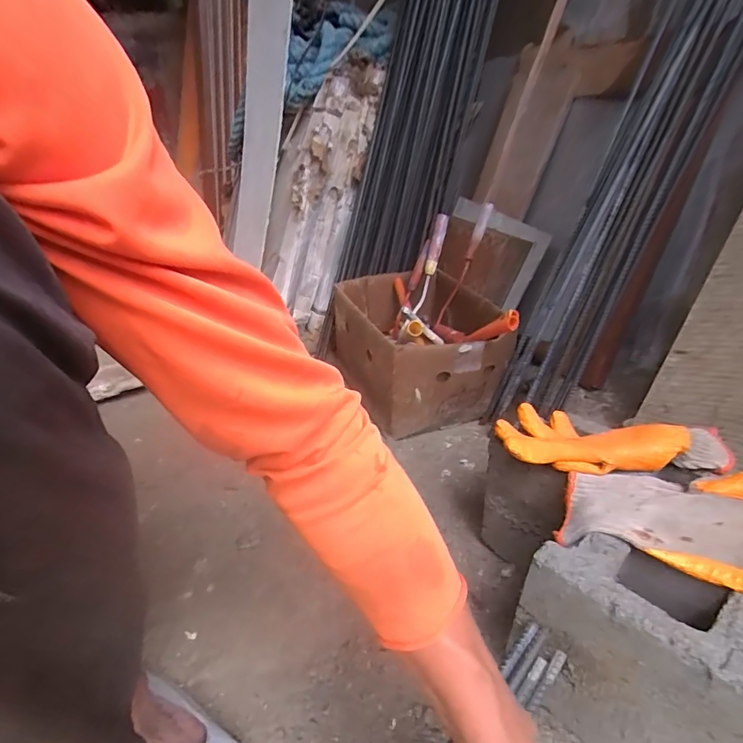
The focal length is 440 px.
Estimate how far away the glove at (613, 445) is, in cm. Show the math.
Opposite edges: (494, 429), (733, 464)
Physical span ≈ 27.2 cm
Span in the image = sqrt((733 - 494)^2 + (464 - 429)^2) = 242 px
Depth = focal length * physical span / span in the image = 440 * 27.2 / 242 = 49.5 cm
